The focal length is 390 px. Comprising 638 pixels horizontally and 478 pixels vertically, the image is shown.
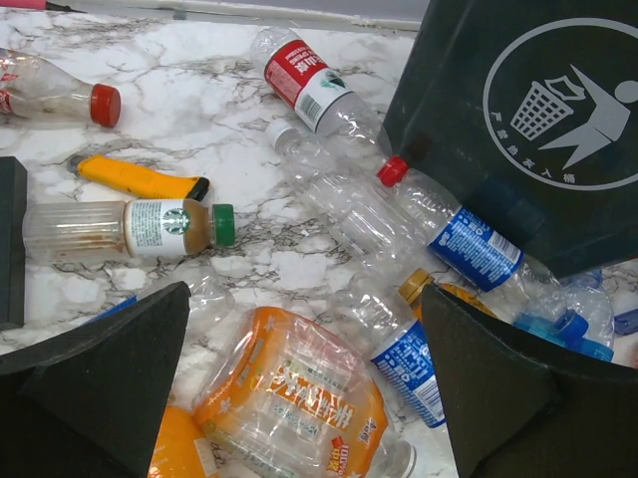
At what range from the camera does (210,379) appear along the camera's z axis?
290mm

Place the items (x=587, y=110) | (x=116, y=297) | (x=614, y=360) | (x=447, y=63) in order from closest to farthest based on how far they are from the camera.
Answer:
(x=587, y=110) → (x=447, y=63) → (x=116, y=297) → (x=614, y=360)

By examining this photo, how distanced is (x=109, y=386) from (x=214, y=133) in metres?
0.389

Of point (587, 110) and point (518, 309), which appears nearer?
point (587, 110)

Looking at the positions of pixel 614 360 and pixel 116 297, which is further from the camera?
pixel 614 360

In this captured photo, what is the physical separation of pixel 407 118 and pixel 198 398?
322 millimetres

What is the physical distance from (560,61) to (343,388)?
28.5cm

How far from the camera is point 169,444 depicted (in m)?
0.272

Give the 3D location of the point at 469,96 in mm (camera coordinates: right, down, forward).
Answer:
(123, -124, 326)

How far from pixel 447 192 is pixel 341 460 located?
0.884 ft

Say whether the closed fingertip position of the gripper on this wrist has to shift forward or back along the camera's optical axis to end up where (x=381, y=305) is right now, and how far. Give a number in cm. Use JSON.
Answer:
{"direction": "forward", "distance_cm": 18.6}

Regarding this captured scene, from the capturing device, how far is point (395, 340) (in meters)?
0.331

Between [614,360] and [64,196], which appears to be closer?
[64,196]

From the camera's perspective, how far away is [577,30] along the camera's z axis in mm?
238

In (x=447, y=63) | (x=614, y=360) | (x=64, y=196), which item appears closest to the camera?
(x=447, y=63)

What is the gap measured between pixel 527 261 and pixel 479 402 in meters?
0.329

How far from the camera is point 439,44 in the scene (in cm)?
31.7

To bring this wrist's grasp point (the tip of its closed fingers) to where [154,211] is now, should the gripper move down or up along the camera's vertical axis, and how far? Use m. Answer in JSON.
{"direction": "up", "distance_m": 0.047}

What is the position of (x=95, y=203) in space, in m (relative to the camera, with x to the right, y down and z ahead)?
(-0.198, -0.035, 0.339)

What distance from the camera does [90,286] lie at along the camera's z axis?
1.166ft

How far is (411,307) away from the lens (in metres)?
0.375

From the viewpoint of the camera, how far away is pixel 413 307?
374mm

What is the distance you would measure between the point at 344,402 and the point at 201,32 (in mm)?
472

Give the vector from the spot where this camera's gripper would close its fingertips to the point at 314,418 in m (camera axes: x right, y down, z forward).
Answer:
(0.001, 0.119, 0.158)

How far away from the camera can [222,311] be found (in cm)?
33.9

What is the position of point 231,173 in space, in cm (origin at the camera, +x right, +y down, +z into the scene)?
(-9.9, -7.7, 42.6)

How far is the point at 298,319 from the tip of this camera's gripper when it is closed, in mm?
185
